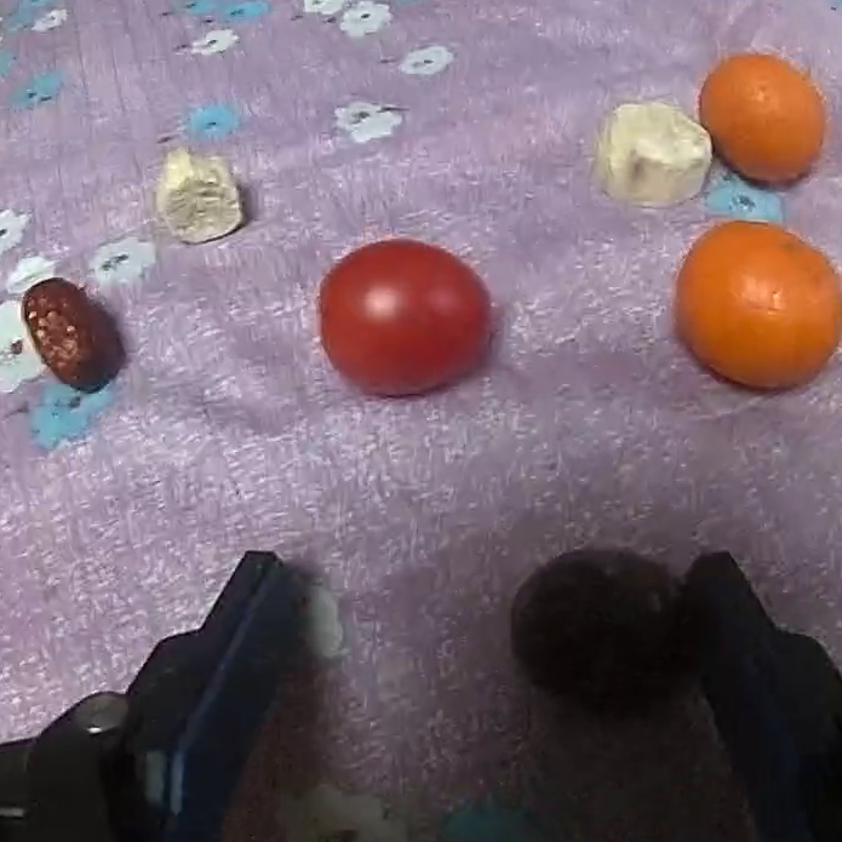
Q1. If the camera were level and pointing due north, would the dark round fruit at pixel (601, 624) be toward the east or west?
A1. East.

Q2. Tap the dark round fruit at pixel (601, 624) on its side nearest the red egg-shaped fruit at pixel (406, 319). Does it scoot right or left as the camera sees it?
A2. Right.

